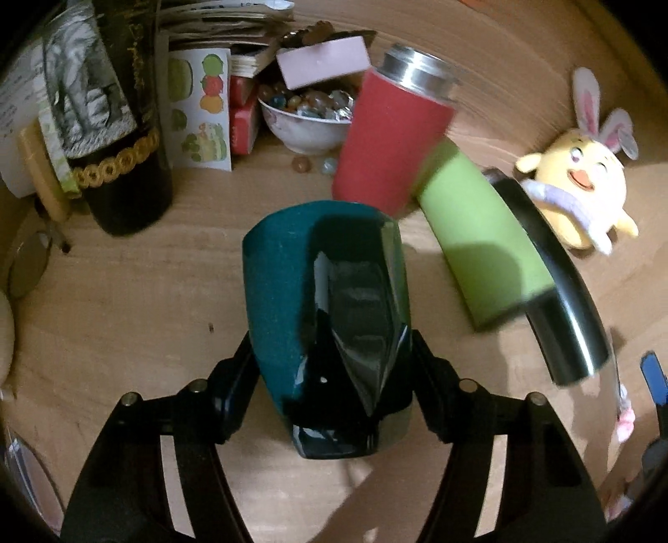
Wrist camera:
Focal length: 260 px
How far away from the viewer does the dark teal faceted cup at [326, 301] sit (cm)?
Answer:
7.6
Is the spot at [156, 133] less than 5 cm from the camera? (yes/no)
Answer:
No.
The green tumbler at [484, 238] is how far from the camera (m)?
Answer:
0.142
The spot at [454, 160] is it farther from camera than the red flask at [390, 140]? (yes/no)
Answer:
Yes.
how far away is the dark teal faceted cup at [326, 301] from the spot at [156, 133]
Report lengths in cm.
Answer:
14.7
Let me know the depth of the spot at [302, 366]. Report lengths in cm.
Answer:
7.3
